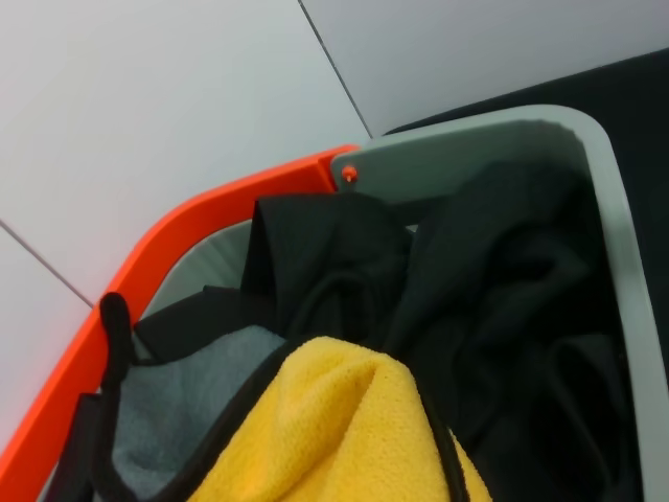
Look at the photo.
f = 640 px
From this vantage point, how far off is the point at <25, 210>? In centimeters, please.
The point at <25, 210> sits about 32 cm away.
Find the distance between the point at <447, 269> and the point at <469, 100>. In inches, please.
Somewhere around 17 in.
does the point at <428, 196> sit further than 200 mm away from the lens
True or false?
True.
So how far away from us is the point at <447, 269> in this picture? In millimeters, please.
I'd say 254 mm.
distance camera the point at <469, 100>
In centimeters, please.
About 65 cm from the camera.
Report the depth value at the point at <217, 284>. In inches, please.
15 in.
